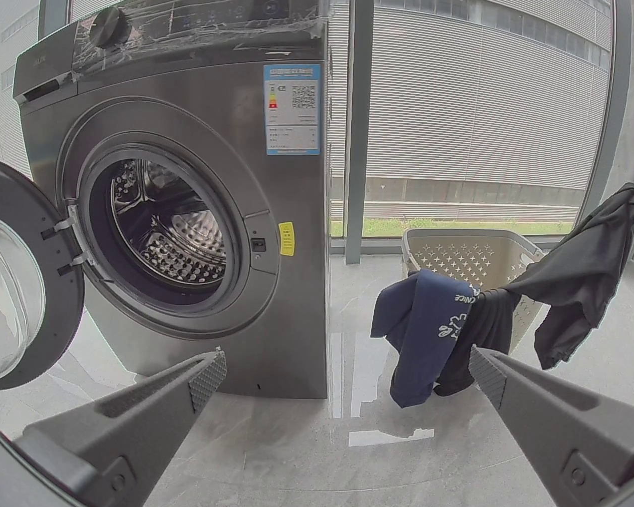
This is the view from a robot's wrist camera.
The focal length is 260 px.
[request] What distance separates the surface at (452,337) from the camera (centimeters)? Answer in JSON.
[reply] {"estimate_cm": 47.1}
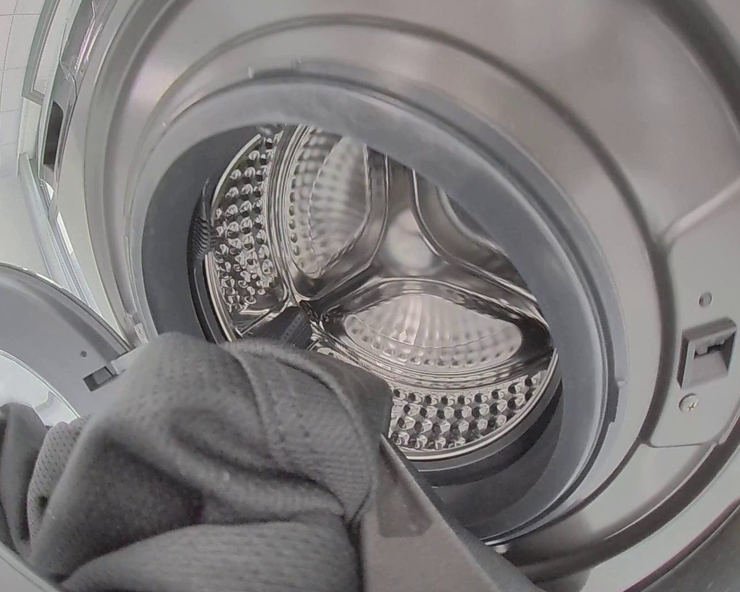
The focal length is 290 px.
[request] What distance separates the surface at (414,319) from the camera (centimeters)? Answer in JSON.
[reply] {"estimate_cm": 45.7}
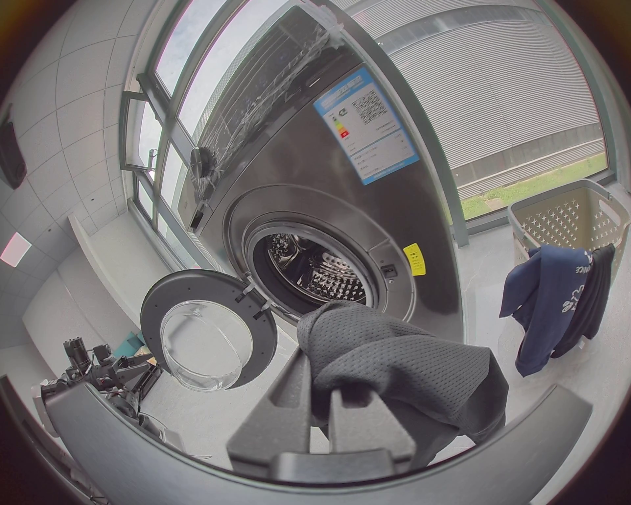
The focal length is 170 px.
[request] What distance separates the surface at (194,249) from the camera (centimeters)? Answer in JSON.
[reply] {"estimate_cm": 226.9}
